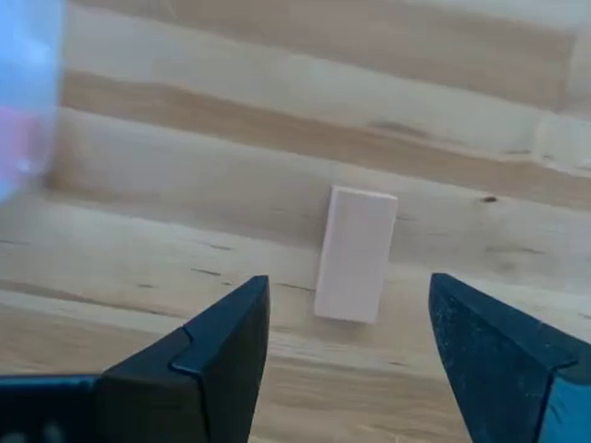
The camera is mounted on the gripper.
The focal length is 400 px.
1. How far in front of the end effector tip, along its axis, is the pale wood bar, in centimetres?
~9.1 cm
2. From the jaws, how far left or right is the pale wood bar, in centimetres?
1.0 cm to the right
